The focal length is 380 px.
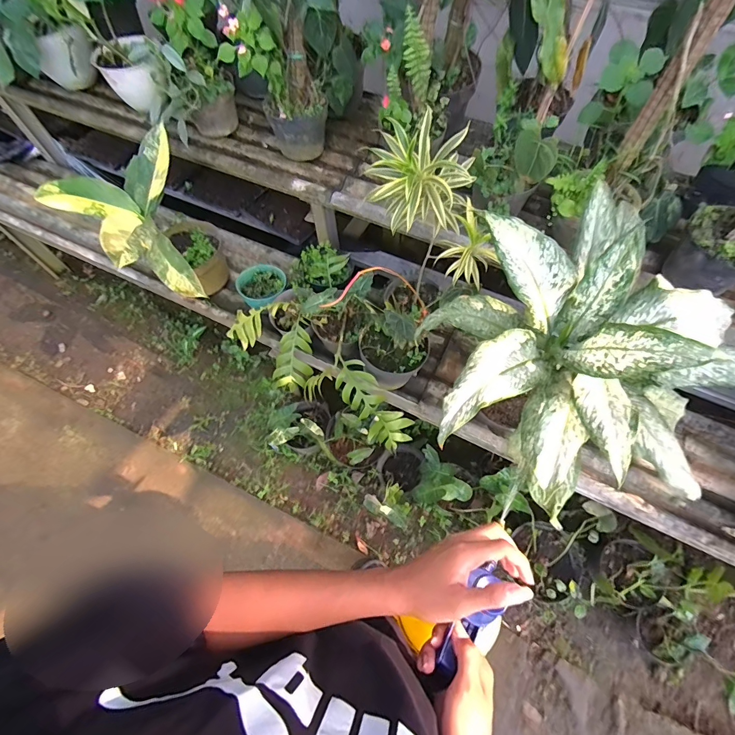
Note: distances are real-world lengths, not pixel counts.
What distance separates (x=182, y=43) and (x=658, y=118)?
1122mm

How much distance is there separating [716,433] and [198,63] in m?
1.746

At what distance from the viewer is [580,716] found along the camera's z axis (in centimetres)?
112.0

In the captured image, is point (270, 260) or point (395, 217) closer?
point (395, 217)

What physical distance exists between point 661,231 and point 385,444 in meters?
0.835

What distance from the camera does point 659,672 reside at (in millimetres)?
1169

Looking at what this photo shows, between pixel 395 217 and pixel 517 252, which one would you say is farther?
pixel 395 217

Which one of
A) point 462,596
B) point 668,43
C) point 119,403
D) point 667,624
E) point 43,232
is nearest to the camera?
point 462,596

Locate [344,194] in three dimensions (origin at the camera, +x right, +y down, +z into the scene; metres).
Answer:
(-0.066, -0.495, 1.089)

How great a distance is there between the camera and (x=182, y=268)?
42.19 inches

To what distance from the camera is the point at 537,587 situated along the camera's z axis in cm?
117.2

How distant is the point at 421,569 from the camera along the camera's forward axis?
371mm

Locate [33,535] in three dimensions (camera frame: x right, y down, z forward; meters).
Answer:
(-1.256, 0.631, 1.431)

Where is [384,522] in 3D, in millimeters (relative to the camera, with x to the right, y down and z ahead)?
(62, 569, 1393)

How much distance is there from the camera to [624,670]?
1.187m

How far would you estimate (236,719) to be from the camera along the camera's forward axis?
0.221m

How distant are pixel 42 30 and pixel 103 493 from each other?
1556 mm

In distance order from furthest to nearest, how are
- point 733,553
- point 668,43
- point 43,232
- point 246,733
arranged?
point 43,232 → point 733,553 → point 668,43 → point 246,733

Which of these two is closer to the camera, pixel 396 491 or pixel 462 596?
pixel 462 596

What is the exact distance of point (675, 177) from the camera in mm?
885

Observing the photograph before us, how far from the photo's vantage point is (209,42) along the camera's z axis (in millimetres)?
1002

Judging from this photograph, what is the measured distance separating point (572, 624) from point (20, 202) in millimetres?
2716

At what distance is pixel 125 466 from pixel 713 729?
211.0 centimetres
